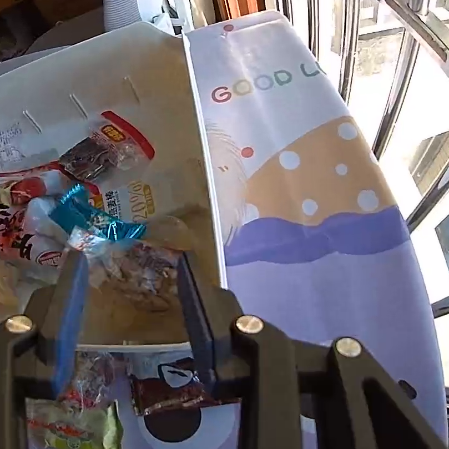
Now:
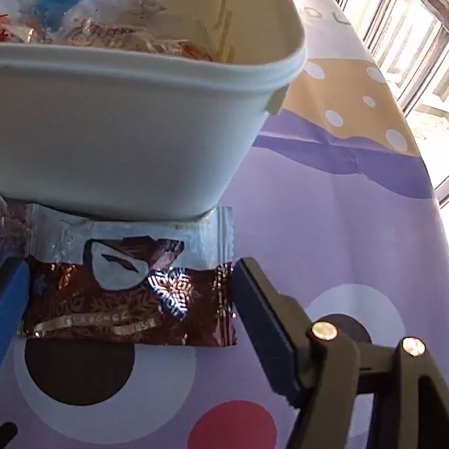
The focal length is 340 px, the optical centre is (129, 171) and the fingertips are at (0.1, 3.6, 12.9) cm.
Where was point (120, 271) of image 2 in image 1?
[179, 377]
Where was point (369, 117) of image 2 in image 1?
[342, 187]
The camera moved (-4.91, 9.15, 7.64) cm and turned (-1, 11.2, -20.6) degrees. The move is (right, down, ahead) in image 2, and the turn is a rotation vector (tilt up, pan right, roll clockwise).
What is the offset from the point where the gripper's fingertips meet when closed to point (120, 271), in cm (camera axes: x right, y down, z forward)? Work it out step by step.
In image 1: (179, 377)
Lens distortion: too large to triangulate
Depth ≈ 11.1 cm
Right of the camera = (x - centre x) · depth / focal length = (120 - 129) · 11.1 / 340 = -0.3 cm
Down from the camera = (y - centre y) · depth / focal length = (271 - 171) · 11.1 / 340 = 3.3 cm
From the fingertips = (right, down, depth) - fingertips = (-0.3, 3.3, 11.1) - (0.1, 3.6, 12.9) = (-0.4, -0.3, -1.8) cm
Would closing now pinch that exact spot? yes
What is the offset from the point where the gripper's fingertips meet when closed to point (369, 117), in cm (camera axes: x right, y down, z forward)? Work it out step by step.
In image 1: (342, 187)
Lens distortion: too large to triangulate
Depth ≈ 17.5 cm
Right of the camera ≈ 15.3 cm
Down from the camera ≈ -3.4 cm
From the fingertips = (right, down, depth) - fingertips = (15.3, -3.4, 17.5) - (0.1, 3.6, 12.9) = (15.2, -7.0, 4.6) cm
Would closing now pinch that exact spot? no
